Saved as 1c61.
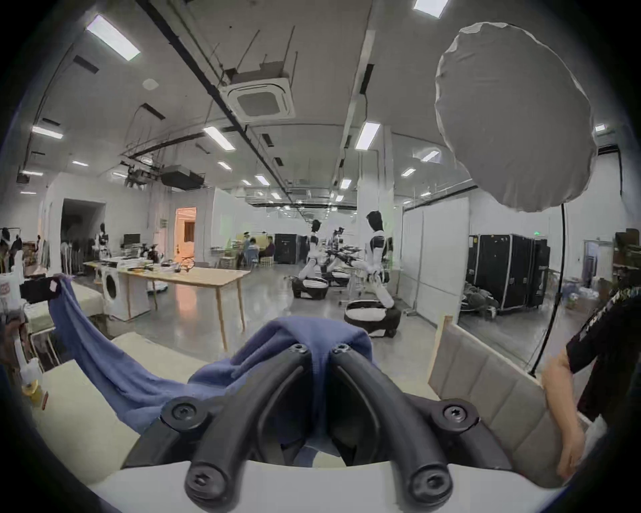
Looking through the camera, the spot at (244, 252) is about 6.13 m away.
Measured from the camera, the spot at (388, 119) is 4.71 m away.
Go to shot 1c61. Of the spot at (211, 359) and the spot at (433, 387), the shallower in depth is the spot at (433, 387).
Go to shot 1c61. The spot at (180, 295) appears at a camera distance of 3.13 m.
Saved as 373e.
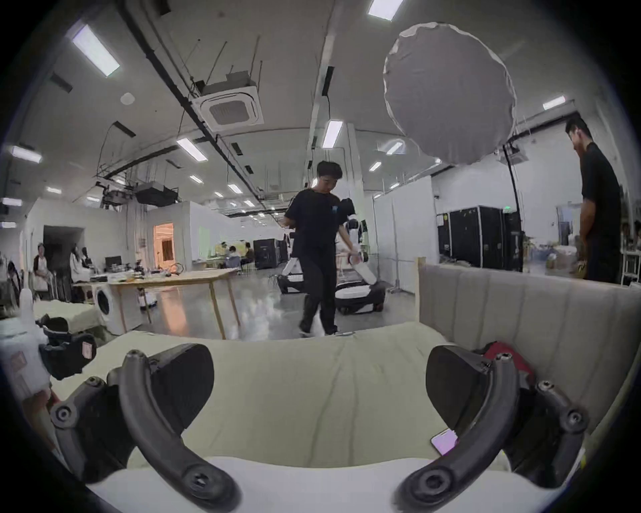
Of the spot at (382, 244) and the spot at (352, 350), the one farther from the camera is the spot at (382, 244).
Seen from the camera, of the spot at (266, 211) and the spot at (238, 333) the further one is the spot at (266, 211).
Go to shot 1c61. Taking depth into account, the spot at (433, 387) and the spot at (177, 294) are 4.32 m apart.
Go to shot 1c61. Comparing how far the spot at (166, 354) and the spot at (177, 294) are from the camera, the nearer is the spot at (166, 354).
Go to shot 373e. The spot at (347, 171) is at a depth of 5.77 m.
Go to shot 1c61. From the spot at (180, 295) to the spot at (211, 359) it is 2.45 m.
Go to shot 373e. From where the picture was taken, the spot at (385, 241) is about 3.55 m away.
